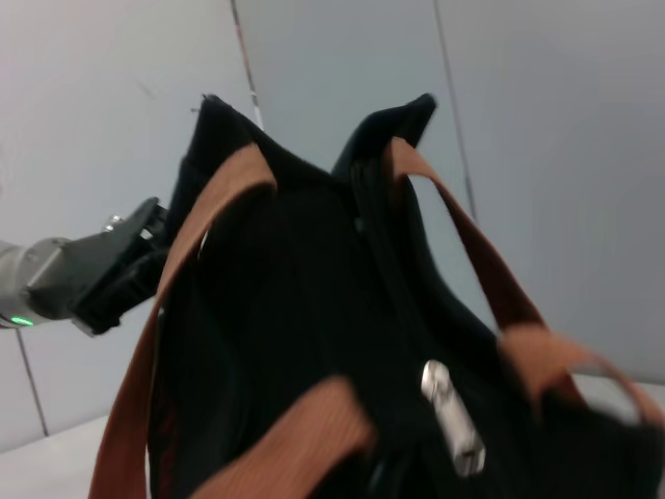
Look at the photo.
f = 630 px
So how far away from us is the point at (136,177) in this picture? Its depth is about 88.7 centimetres.
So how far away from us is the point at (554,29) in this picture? Its depth is about 60.7 centimetres.
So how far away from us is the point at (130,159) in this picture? Its depth is about 88.1 centimetres.
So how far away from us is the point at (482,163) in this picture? Its depth is about 72.6 centimetres.
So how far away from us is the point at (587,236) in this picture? Its depth is about 64.0 centimetres.
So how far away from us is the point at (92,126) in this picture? Its depth is about 85.1 centimetres.
